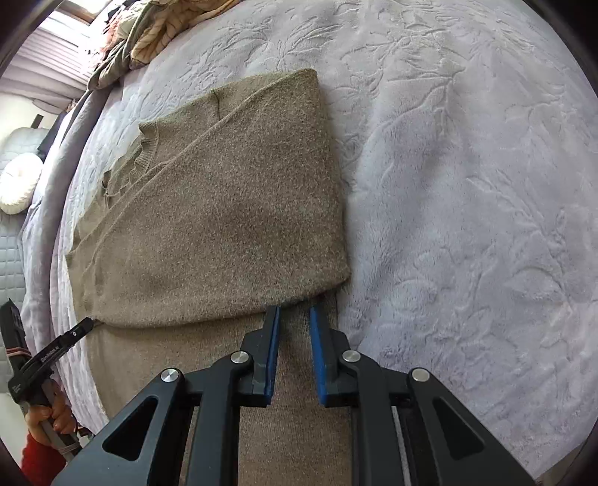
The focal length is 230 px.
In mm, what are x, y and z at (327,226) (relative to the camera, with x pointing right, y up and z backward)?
(18, 15, -121)

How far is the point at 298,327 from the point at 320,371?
5.1 cm

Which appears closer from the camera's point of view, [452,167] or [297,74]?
[452,167]

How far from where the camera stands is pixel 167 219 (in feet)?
0.537

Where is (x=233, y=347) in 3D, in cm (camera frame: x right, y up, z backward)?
(-3.8, -5.8, -13.2)

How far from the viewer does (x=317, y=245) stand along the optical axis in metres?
0.121

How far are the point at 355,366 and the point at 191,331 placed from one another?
12.3cm

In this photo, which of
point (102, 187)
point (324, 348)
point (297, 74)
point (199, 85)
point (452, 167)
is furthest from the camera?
point (102, 187)

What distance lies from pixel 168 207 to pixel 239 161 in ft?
0.237

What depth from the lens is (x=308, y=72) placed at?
126 mm

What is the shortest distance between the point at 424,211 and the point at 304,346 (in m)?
0.099

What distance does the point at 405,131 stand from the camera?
112mm

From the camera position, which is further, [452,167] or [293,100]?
[293,100]

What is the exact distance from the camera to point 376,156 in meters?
0.121

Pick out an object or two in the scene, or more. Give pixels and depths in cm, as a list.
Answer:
- sweater (224, 209): 14.5 cm
- lilac embossed blanket (467, 186): 10.0 cm

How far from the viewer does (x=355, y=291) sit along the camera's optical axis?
0.119 m

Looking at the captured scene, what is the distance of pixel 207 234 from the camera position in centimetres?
15.0

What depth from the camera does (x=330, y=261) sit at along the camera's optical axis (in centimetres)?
11.7
